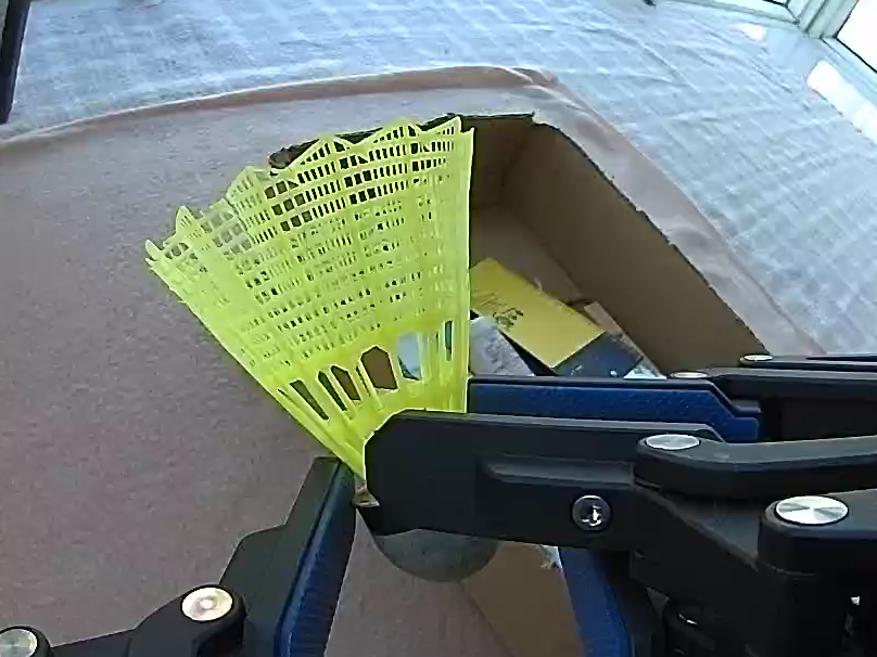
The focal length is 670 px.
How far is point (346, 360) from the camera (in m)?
0.108
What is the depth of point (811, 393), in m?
0.103
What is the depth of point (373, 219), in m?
0.110
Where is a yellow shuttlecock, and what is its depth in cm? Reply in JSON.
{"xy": [323, 269], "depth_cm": 10.7}
